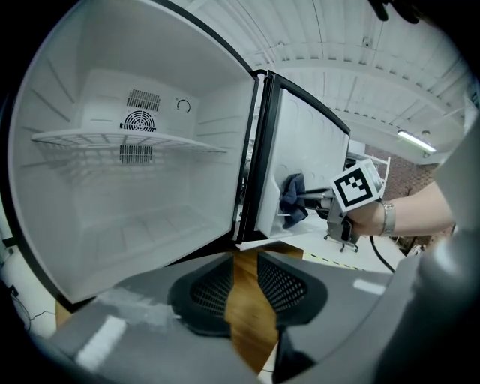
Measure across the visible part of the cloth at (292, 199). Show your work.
True size ~ 13.3 cm
Edge pixels: (290, 175), (295, 224)
Size in the image = sqrt((295 - 290)**2 + (224 - 175)**2) = 49 px
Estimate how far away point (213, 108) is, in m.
0.278
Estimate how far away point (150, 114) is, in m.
0.211
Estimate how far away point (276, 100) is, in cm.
21.1
